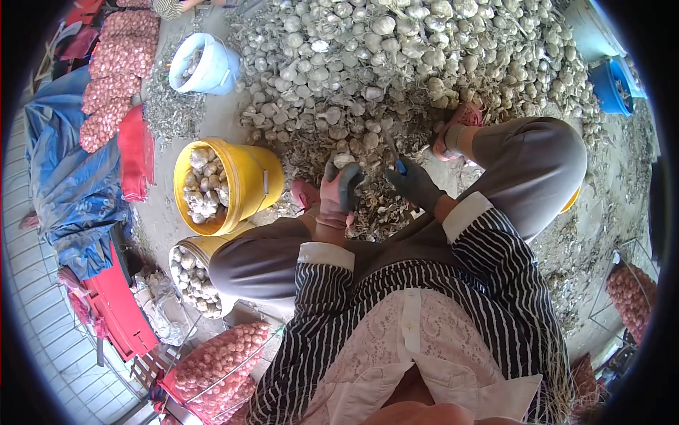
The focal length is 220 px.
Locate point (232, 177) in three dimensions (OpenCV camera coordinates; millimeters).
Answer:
(-268, -84, 514)

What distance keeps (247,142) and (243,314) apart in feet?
3.052

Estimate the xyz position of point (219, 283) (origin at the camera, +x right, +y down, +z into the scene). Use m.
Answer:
(-0.260, 0.163, 0.416)

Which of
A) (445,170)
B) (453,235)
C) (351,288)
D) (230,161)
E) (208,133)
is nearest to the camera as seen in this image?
(453,235)

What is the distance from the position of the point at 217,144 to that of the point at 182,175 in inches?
8.73

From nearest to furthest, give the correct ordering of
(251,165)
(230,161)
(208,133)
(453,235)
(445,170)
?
(453,235), (230,161), (251,165), (445,170), (208,133)

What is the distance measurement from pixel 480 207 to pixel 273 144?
73.2cm

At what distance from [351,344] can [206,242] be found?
23.88 inches

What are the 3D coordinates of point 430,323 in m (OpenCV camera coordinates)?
(0.115, 0.137, 0.218)

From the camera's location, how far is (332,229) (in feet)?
1.439

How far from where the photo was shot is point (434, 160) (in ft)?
2.139

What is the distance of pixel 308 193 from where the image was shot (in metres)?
0.721

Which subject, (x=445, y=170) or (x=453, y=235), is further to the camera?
(x=445, y=170)

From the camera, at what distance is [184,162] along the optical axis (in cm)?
56.9

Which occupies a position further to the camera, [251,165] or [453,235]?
[251,165]

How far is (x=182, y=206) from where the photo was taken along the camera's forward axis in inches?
23.69

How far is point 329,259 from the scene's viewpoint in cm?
41.2

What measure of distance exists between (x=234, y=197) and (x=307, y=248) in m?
0.253

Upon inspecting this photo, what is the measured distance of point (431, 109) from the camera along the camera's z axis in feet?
1.862

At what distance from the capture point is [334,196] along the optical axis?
0.425 metres

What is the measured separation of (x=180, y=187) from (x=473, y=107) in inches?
38.69

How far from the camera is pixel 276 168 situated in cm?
77.2
